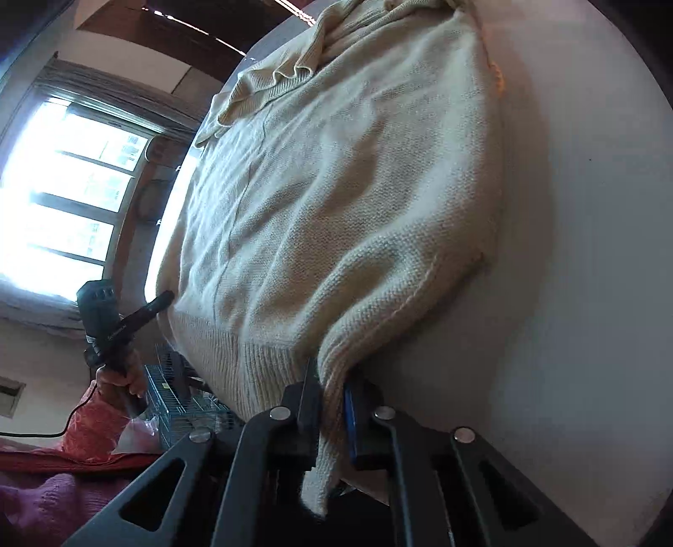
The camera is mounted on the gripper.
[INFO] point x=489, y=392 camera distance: 3.4 in
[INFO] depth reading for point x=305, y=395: 3.6 in
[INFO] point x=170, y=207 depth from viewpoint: 21.1 in
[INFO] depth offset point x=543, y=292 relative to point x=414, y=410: -1.1 in
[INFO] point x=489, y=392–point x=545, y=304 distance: 1.6 in
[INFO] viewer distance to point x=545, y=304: 3.0 in
